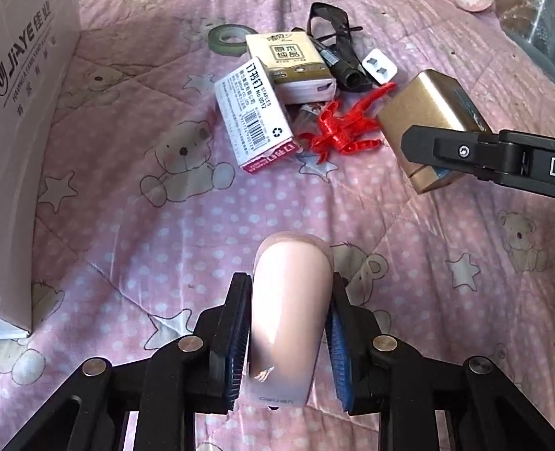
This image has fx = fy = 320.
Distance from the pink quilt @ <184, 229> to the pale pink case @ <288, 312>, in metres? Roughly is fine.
approximately 0.10 m
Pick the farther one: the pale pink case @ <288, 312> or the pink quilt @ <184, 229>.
the pink quilt
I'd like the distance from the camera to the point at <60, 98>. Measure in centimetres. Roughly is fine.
approximately 20 cm
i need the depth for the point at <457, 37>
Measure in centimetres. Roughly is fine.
approximately 42 cm
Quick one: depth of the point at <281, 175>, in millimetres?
approximately 199 mm
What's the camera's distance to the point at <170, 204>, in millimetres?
approximately 175 mm
